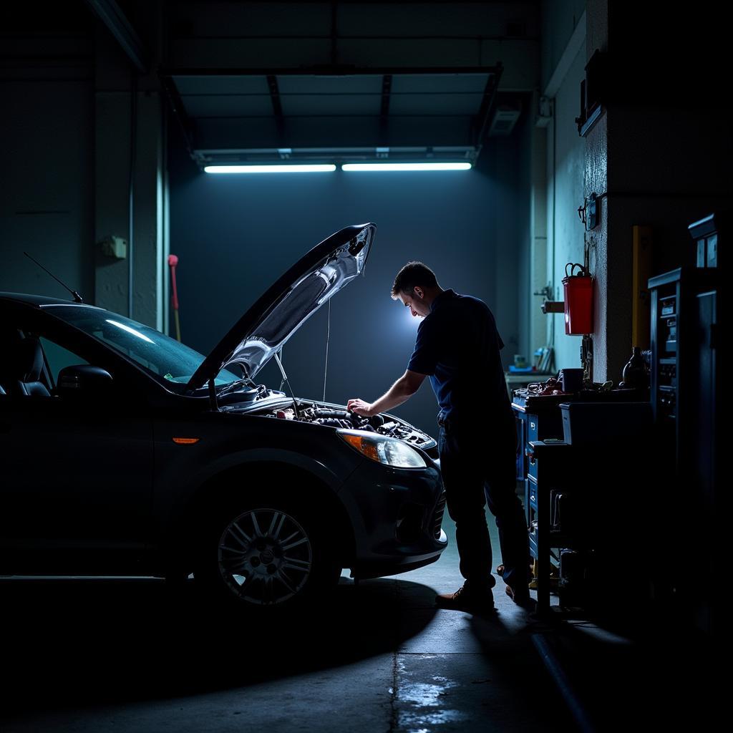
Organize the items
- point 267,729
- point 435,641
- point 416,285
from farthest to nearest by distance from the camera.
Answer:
point 416,285 → point 435,641 → point 267,729

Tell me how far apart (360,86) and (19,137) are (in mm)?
4149

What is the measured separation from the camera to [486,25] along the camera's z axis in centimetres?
915

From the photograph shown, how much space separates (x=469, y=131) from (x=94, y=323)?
6.61 metres

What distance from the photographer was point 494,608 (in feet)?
12.6

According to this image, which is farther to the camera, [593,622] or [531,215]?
[531,215]

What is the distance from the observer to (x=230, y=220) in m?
9.90

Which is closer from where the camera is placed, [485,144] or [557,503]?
[557,503]

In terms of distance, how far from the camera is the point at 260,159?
9.55m

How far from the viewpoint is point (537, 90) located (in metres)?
8.98

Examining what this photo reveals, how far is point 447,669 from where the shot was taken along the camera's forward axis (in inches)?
120

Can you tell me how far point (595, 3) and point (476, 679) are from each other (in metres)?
4.85

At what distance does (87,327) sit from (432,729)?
2.47m

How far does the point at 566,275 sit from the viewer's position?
580 cm

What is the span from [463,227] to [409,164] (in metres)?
1.10

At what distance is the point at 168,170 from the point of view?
9875mm

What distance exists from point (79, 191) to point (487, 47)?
5147 millimetres

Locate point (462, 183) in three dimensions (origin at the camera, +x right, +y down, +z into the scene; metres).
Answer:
(1.24, -2.37, 9.92)

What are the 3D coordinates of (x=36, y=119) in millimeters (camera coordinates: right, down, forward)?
(-3948, -2956, 9148)

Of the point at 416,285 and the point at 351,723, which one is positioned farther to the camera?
the point at 416,285

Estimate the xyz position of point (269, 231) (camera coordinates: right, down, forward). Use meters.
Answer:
(-1.25, -1.74, 9.90)

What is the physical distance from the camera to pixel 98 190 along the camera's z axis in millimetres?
8867

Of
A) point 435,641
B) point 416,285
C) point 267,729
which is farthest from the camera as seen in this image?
point 416,285
